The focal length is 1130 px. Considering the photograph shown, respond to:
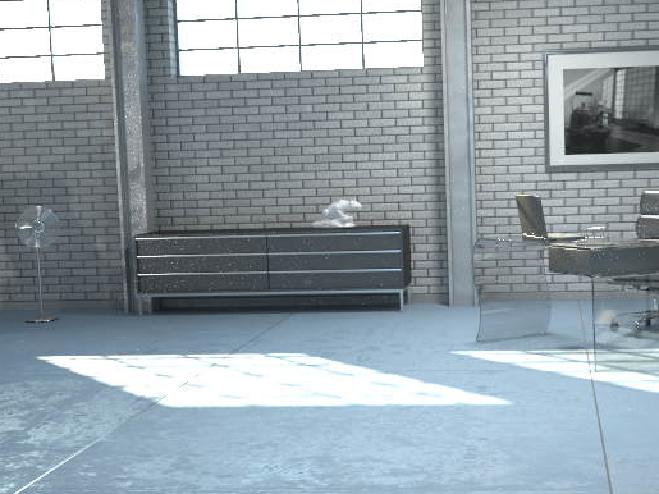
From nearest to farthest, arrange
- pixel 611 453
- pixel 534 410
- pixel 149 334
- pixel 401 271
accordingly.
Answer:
pixel 611 453 < pixel 534 410 < pixel 149 334 < pixel 401 271

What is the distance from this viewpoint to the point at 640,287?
655cm

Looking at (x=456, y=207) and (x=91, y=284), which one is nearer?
(x=456, y=207)

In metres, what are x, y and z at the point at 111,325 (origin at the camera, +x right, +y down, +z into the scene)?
(-1.72, 0.63, 9.21)

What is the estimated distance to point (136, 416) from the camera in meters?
5.91

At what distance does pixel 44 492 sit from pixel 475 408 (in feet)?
7.04

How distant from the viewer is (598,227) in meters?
9.39

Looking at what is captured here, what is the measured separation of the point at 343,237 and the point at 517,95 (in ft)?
6.20

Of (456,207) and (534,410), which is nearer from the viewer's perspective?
(534,410)

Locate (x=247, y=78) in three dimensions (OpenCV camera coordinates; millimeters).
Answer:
(-695, -1444, 9863)

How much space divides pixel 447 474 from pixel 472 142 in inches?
199

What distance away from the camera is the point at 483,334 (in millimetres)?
7644

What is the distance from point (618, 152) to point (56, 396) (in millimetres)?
5063

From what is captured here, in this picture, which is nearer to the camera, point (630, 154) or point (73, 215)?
point (630, 154)

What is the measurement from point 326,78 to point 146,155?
1672 mm

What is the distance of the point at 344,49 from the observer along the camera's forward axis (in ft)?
32.4

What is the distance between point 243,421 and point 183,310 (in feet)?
14.3

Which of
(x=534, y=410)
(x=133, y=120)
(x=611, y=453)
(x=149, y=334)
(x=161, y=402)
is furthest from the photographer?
(x=133, y=120)

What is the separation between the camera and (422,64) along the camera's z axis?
971 centimetres

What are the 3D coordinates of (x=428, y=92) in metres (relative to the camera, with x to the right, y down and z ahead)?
(0.83, -1.30, 9.57)

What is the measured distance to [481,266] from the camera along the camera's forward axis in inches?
301

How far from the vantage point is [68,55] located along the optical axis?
10.3 meters

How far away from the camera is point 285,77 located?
32.1 ft
